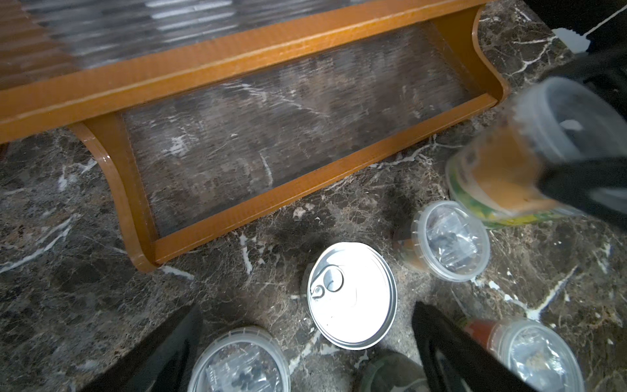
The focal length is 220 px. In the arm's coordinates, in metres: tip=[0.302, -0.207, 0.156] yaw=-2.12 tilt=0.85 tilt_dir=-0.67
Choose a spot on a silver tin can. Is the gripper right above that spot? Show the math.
Silver tin can: pixel (349, 289)
Spot straight below the gripper: (289, 295)
Error right in the picture ≈ 0.046 m
Error up in the picture ≈ 0.007 m
Picture right, in the arm's axes = (cos(yaw), sin(yaw)) = (cos(-2.12), sin(-2.12)) = (-0.522, -0.853)
Picture up, in the arm's axes = (-sin(yaw), cos(yaw)) = (0.853, -0.522)
Move = error right · picture right + error up · picture up = 0.046 · (-0.522, -0.853) + 0.007 · (0.853, -0.522) = (-0.018, -0.043) m
New position = tip + move = (0.302, -0.207) + (-0.018, -0.043) = (0.284, -0.250) m
Distance to move = √((-0.018)² + (-0.043)²) = 0.047 m
Lined up (within 0.02 m)? 0.047 ≥ 0.02, so no
